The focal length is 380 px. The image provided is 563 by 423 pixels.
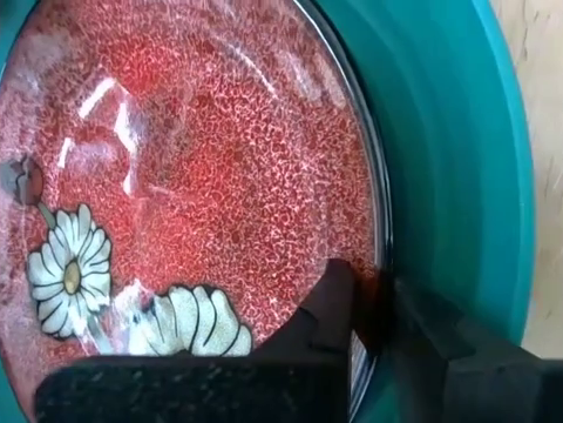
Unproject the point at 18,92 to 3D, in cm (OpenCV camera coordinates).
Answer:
(-11.5, -5.2, 17.9)

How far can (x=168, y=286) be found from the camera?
0.150m

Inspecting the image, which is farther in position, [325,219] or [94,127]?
[94,127]

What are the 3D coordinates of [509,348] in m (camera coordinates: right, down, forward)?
(0.036, 0.022, 0.056)

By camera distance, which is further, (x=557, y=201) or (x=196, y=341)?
(x=196, y=341)

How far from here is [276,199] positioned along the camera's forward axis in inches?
4.87

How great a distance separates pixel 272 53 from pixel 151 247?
0.086 m

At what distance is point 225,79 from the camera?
130 mm

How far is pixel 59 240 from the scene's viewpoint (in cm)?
18.0

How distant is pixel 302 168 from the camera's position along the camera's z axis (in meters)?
0.118

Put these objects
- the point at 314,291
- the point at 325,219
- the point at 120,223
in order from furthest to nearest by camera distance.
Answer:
the point at 120,223
the point at 325,219
the point at 314,291

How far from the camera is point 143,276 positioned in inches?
6.15

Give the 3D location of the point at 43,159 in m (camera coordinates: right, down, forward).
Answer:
(-0.106, -0.023, 0.181)

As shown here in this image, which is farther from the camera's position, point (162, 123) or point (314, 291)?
point (162, 123)

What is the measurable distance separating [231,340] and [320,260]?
1.81 inches

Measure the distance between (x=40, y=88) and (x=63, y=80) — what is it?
1.5cm

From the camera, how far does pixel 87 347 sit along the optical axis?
0.172 meters

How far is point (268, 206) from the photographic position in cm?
12.5

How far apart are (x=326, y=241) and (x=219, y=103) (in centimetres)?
6.0

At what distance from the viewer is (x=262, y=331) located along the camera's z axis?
129 millimetres

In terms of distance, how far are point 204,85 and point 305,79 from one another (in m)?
0.039

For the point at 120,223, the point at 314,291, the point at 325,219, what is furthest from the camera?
the point at 120,223

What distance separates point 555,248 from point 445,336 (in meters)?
0.073
